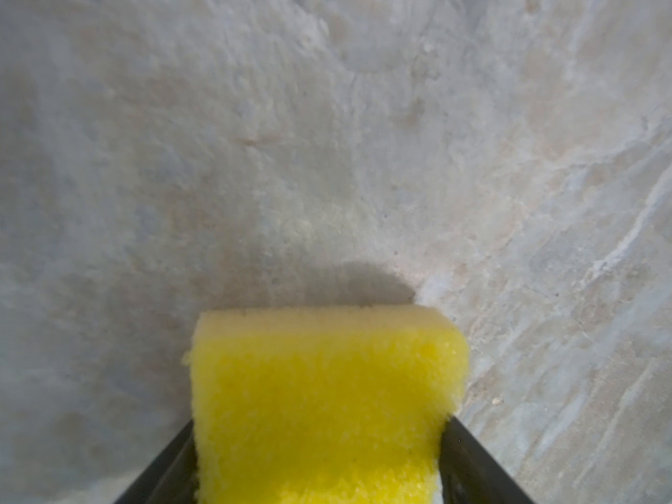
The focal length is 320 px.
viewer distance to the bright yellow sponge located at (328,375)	7.6cm
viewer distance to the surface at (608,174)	12.0cm
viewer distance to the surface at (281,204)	8.4cm
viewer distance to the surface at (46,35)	5.9cm
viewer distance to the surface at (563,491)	18.2cm
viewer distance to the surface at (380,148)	8.8cm
